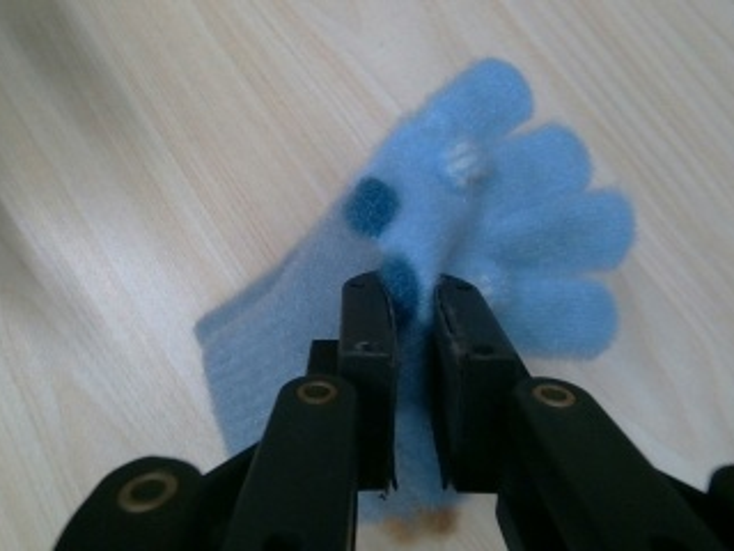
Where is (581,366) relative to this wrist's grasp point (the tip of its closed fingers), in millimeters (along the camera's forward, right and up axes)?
(65, 70, -23)

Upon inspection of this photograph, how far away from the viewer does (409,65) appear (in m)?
0.197

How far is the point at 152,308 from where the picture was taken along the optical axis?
0.180 m

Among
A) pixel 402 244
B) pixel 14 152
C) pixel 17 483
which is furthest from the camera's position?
pixel 14 152

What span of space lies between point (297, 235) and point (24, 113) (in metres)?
0.121

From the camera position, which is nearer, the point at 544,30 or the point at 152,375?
the point at 152,375

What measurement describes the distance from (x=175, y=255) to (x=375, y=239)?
0.379ft

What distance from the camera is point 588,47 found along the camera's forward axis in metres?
0.198

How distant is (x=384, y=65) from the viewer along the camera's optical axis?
19.7 cm

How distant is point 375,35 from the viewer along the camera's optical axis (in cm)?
19.9

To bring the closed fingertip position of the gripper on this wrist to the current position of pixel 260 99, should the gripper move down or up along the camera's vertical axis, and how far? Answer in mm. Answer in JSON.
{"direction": "up", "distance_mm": 77}

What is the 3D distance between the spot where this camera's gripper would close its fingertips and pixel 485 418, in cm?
5.0

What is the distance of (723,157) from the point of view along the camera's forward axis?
190 millimetres

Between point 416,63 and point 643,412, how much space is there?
154mm

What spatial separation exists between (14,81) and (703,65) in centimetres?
27.3

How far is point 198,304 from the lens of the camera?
18.0 centimetres

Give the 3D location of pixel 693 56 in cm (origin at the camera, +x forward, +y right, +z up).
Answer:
(19.7, 12.8, 8.6)

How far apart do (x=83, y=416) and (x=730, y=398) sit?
0.746 ft

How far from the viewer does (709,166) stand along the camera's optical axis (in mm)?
189

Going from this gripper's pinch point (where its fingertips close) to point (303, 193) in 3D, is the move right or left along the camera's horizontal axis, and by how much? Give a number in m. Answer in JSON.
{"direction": "left", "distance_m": 0.030}

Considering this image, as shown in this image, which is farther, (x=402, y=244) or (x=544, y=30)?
(x=544, y=30)

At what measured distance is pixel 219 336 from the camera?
17.8 cm

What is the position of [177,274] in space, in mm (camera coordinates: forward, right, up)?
(182, -70, 0)

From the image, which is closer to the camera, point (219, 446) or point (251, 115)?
point (219, 446)

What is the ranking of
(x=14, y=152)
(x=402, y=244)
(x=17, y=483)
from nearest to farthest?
(x=402, y=244), (x=17, y=483), (x=14, y=152)

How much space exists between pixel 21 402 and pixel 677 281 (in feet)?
0.789

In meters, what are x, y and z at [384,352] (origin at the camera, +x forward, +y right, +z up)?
(0.065, 0.002, -0.010)
